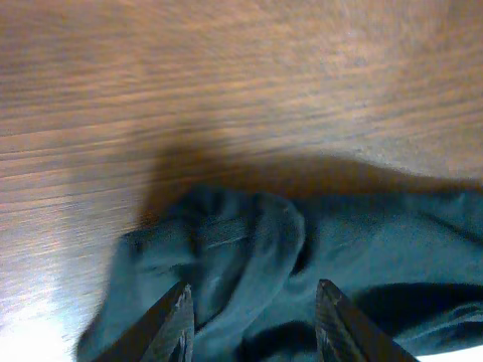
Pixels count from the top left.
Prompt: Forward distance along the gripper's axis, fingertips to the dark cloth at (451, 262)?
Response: Approx. 0.089 m.

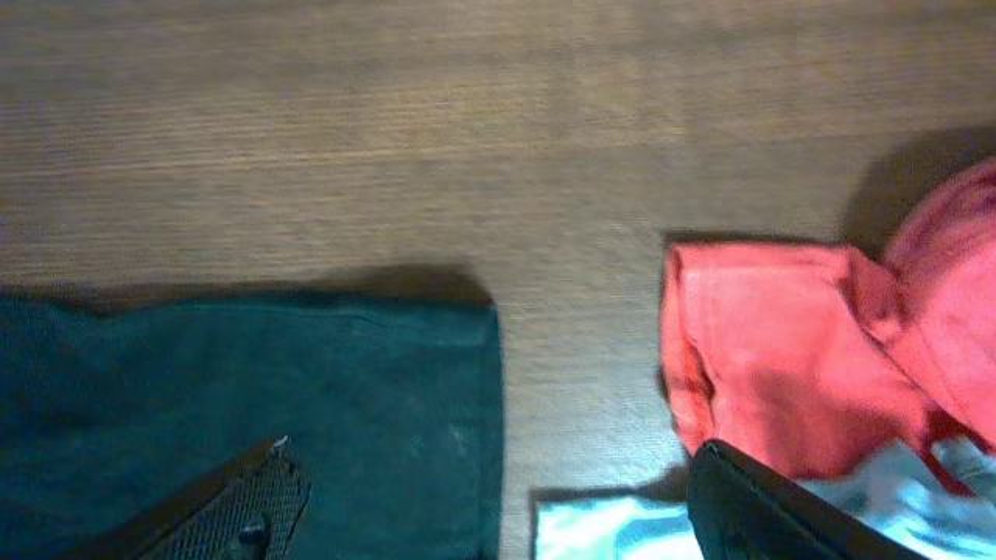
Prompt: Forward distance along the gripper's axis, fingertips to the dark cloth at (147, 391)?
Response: Approx. 0.105 m.

